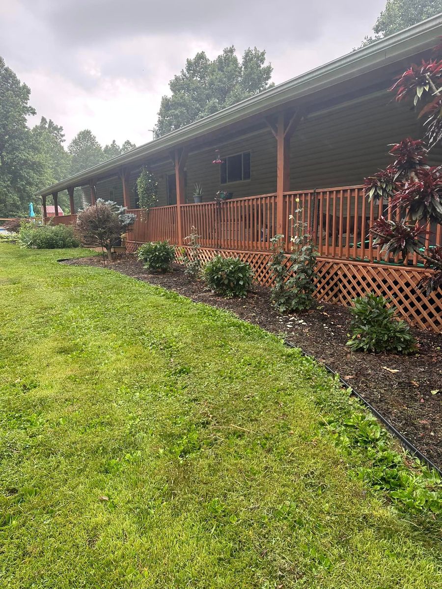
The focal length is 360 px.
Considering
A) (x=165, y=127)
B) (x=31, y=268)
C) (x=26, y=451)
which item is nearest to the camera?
(x=26, y=451)

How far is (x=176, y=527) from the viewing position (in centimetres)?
164

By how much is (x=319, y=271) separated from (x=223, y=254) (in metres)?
2.62

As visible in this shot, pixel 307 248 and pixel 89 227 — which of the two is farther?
pixel 89 227

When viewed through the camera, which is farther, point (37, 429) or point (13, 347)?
point (13, 347)

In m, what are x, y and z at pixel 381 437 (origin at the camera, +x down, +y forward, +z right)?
(0.88, 2.21, 0.98)

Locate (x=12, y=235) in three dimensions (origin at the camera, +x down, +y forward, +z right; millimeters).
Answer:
(-3562, 21891, -12653)

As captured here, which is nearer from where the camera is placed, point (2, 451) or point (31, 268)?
point (2, 451)

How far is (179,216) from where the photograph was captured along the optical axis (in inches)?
354

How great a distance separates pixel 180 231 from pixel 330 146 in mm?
4035

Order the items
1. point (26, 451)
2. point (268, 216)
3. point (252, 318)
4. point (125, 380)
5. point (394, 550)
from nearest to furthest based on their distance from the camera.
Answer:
1. point (394, 550)
2. point (26, 451)
3. point (125, 380)
4. point (252, 318)
5. point (268, 216)

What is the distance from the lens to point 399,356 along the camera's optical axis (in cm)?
337

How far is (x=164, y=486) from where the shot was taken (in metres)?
1.87

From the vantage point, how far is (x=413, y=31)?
3.57 m

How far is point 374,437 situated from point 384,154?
6.72 meters

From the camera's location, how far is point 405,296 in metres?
4.38

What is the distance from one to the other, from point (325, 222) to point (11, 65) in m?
45.4

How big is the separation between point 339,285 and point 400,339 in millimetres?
1630

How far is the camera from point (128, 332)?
166 inches

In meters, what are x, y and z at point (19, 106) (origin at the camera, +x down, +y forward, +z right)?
(-19.25, 36.97, -20.61)

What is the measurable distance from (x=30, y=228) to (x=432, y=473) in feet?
65.2

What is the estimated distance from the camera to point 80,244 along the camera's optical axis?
15164mm

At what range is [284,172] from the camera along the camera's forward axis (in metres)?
5.80
